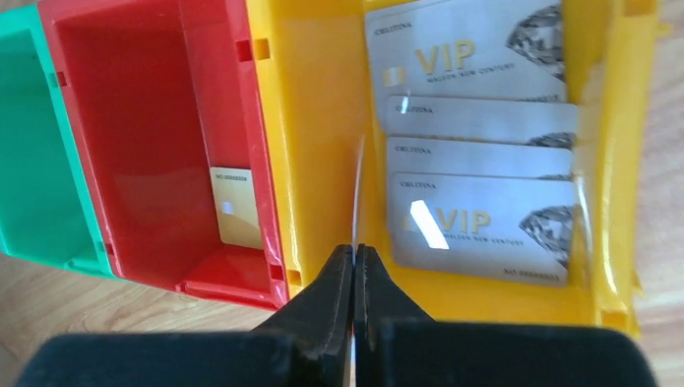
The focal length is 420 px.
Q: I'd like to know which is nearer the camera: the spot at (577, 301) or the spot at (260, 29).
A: The spot at (260, 29) is nearer.
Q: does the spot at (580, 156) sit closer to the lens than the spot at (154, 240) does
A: yes
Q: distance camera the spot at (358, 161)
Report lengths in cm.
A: Maybe 20.4 centimetres.
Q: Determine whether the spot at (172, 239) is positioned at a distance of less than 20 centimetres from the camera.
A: no
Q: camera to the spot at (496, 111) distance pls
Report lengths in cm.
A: I'd estimate 18.9 centimetres.
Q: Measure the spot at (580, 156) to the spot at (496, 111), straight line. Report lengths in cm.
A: About 4.0 centimetres apart.
